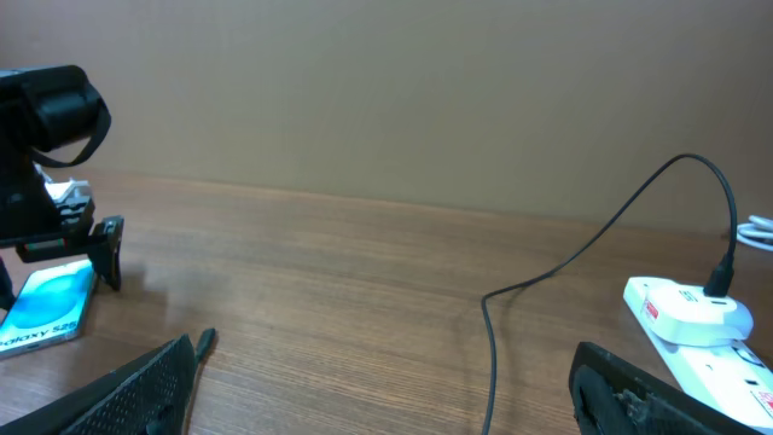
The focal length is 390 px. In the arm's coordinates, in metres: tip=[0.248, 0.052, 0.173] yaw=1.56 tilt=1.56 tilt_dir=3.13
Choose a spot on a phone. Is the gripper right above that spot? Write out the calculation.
Phone: at (44, 319)
Where the gripper would land: below the image
Gap right in the image ≈ -0.329 m
Gap up in the image ≈ 0.221 m
Image right, in the arm's axes = (cos(yaw), sin(yaw)) = (cos(1.56), sin(1.56)) = (0.011, 1.000)
Image up, in the arm's axes = (-sin(yaw), cos(yaw)) = (-1.000, 0.011)
Move = gap right × image right + gap up × image up = -0.329 × (0.011, 1.000) + 0.221 × (-1.000, 0.011) = (-0.225, -0.327) m
New position = tip + move = (0.248, 0.052) + (-0.225, -0.327) = (0.023, -0.275) m
Length of the move = √((-0.225)² + (-0.327)²) = 0.397 m
Lined up (within 0.02 m)? 0.397 ≥ 0.02, so no
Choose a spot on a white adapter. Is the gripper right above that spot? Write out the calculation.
White adapter: at (696, 328)
Where the gripper would land: below the image
Gap right in the image ≈ 0.245 m
Gap up in the image ≈ 0.170 m
Image right, in the arm's axes = (cos(yaw), sin(yaw)) = (cos(1.56), sin(1.56)) = (0.011, 1.000)
Image up, in the arm's axes = (-sin(yaw), cos(yaw)) = (-1.000, 0.011)
Move = gap right × image right + gap up × image up = 0.245 × (0.011, 1.000) + 0.170 × (-1.000, 0.011) = (-0.167, 0.247) m
New position = tip + move = (0.248, 0.052) + (-0.167, 0.247) = (0.081, 0.299) m
Length of the move = √((-0.167)² + 0.247²) = 0.298 m
Lined up (within 0.02 m)? 0.298 ≥ 0.02, so no
